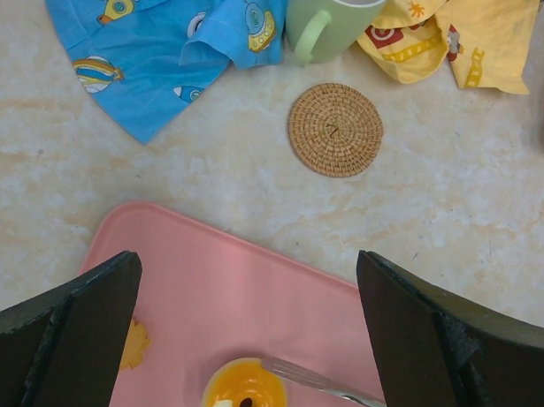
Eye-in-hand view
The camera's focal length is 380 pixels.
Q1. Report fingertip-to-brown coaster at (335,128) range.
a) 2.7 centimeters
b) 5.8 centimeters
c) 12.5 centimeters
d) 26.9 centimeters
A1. d

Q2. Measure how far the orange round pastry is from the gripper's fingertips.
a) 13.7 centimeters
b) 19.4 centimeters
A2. b

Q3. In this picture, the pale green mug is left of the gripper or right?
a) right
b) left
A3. a

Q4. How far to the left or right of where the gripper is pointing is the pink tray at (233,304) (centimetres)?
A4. Left: 1.2 centimeters

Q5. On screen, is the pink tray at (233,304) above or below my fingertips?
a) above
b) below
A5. b

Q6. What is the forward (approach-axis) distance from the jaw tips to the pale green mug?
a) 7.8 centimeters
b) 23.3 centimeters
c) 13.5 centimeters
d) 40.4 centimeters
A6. b

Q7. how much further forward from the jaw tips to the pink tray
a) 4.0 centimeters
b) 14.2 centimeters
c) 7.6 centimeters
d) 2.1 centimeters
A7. c

